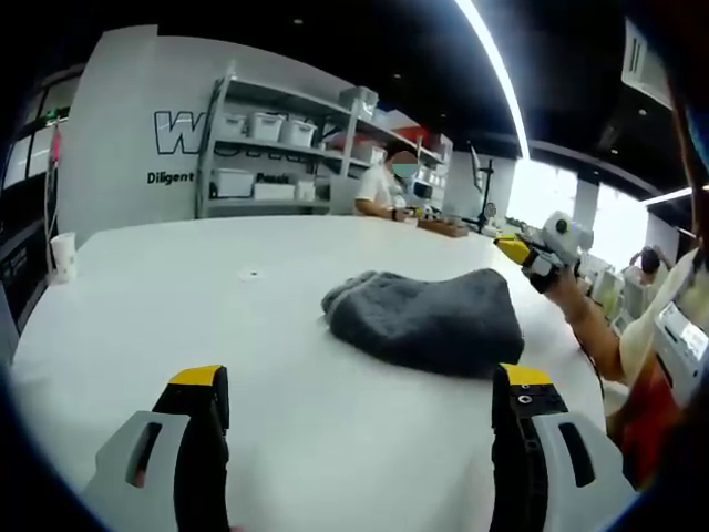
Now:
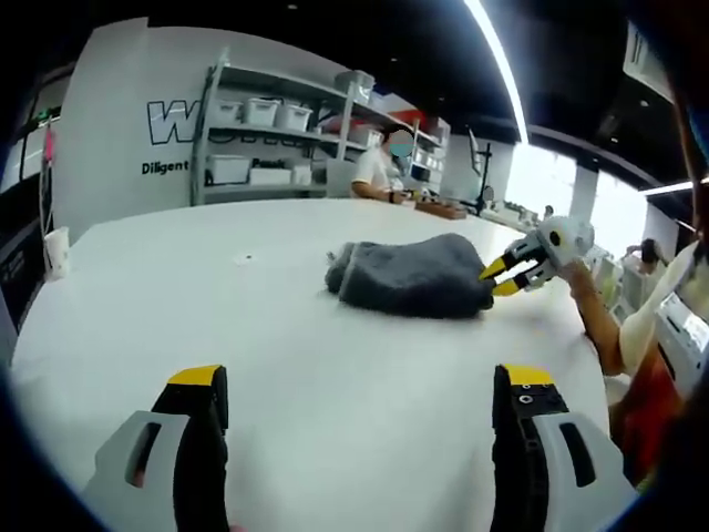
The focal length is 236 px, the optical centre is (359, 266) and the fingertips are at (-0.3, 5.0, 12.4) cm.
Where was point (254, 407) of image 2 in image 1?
[256, 422]
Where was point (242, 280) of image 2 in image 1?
[244, 297]
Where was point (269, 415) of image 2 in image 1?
[271, 430]
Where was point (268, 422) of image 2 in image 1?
[270, 438]
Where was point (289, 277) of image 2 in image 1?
[293, 295]
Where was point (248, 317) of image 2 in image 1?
[252, 333]
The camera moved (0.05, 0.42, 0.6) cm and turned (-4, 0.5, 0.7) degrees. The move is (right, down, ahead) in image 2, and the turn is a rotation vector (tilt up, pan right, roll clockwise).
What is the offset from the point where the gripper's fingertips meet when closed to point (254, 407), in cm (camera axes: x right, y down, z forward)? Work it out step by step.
In image 1: (256, 422)
Lens distortion: too large to triangulate
Depth: about 14.1 cm
Right of the camera: about -7.9 cm
Down from the camera: about 10.6 cm
From the fingertips = (right, down, depth) - fingertips = (-7.9, 10.6, 14.1) - (-0.3, 5.0, 12.4) = (-7.6, 5.6, 1.7) cm
Between the fingers? no
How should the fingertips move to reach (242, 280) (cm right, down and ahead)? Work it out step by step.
In image 1: (244, 297)
Lens distortion: small
Without the rotation = (244, 297) rotated by (4, -0.5, -0.7) degrees = (243, 282)
Parallax in y = 282 - 280 = 2 px, too small to triangulate
Depth: about 31.0 cm
Right of the camera: about -16.9 cm
Down from the camera: about 2.1 cm
From the fingertips = (right, down, depth) - fingertips = (-16.9, 2.1, 31.0) - (-0.3, 5.0, 12.4) = (-16.6, -2.9, 18.6) cm
Between the fingers? no
